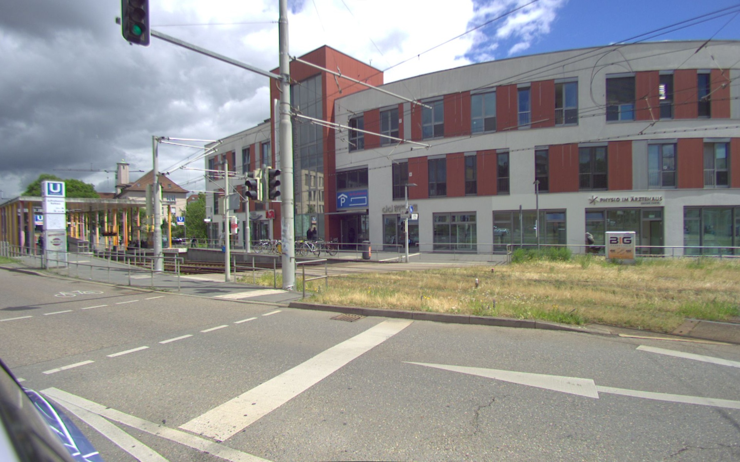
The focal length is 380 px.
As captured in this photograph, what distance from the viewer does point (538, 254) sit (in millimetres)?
18564

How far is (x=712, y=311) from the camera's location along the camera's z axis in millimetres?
6721

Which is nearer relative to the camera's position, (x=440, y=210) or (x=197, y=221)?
(x=440, y=210)

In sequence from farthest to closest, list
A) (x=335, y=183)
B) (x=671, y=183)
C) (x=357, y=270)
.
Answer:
(x=335, y=183)
(x=671, y=183)
(x=357, y=270)

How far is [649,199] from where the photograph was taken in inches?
895

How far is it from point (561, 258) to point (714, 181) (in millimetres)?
13126

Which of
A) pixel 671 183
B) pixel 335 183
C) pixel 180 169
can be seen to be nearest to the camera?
pixel 180 169

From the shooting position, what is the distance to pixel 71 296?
10.4m

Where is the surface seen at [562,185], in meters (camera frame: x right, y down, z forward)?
(12.22, -2.63, 23.69)

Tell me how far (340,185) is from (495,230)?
43.9 ft

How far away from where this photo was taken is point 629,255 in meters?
16.8

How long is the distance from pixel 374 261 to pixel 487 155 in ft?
34.3

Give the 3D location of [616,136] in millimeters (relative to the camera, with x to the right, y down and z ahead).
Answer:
(15131, -5406, 23041)

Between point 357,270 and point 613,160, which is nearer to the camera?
point 357,270

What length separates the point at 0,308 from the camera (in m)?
8.47

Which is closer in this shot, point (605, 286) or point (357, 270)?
point (605, 286)

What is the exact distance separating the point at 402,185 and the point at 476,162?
5532mm

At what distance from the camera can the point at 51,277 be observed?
1524 cm

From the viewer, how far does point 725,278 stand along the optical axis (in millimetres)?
11146

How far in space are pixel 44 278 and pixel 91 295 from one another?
6965 millimetres

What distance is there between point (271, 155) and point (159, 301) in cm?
2848

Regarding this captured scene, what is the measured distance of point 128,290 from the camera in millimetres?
11331

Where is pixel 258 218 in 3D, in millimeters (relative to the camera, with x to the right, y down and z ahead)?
(-10957, -1160, 39694)
